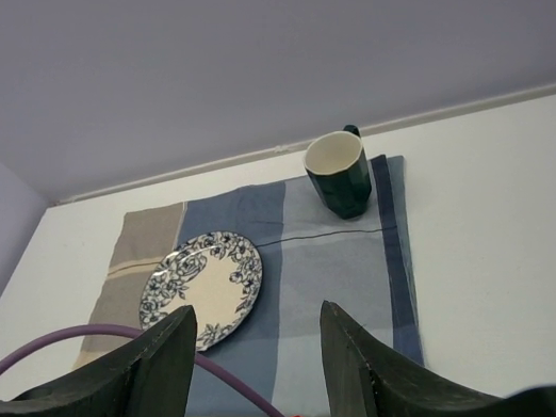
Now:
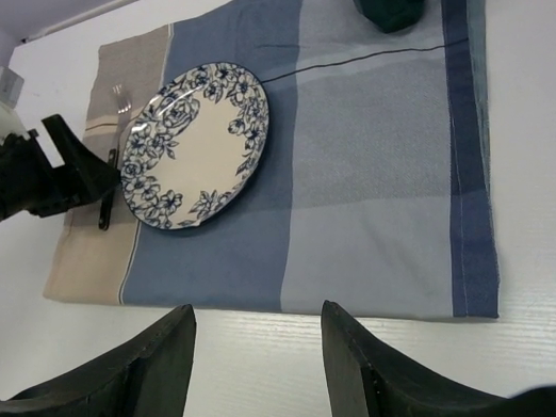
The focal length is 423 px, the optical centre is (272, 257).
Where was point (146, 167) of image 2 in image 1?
[160, 305]
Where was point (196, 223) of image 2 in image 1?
[203, 348]
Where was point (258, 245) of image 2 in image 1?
[252, 366]
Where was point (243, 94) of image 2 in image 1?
[241, 254]
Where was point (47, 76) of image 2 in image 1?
[75, 231]
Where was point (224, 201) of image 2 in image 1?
[226, 331]
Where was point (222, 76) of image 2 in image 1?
[225, 240]
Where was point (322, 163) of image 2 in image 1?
[301, 305]
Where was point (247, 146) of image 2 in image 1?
[244, 291]
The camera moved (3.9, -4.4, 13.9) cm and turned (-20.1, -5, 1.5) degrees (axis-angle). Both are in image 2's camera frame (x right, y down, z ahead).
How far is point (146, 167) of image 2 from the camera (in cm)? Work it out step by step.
Same point in image 1: (160, 305)
Lens distortion: small
Corrected for the turn = (160, 305) rotated by (20.1, 5, -1.5) degrees = (196, 157)
Parallax in x = 196 − 146 = 50 px
Pixels from centre = 196 − 272 = -76 px
Depth = (focal length × move right − pixels from centre × move ahead) / parallax = (423 × 3.9 − (-76) × 13.9) / 50 = (1649.7 − (-1056.4)) / 50 = 2706.1 / 50 = 54.1 cm
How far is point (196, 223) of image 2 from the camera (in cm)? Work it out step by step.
Same point in image 1: (203, 348)
Lens distortion: small
Corrected for the turn = (203, 348) rotated by (20.1, 5, -1.5) degrees = (242, 199)
Parallax in x = 242 − 196 = 46 px
Pixels from centre = 242 − 272 = -30 px
Depth = (focal length × move right − pixels from centre × move ahead) / parallax = (423 × 3.9 − (-30) × 13.9) / 46 = (1649.7 − (-417)) / 46 = 2066.7 / 46 = 44.9 cm
